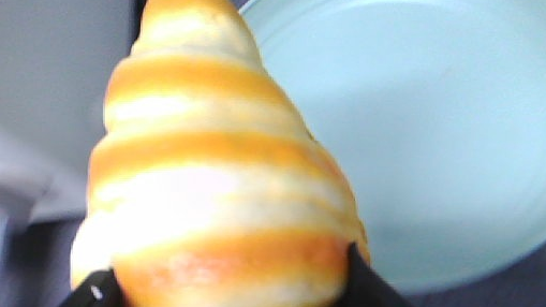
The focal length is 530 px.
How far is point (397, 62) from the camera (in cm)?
28.5
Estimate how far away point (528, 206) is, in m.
0.227
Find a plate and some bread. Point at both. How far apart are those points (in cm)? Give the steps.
Plate: at (416, 50), depth ≈ 28.4 cm
Bread: at (223, 220), depth ≈ 10.6 cm
Gap in the image plane ≈ 12.7 cm
Depth gap = 28.4 - 10.6 = 17.8 cm
Distance = sqrt(gap in the image plane^2 + depth gap^2) = sqrt(12.7^2 + 17.8^2) = 21.9 cm
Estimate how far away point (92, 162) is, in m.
0.130
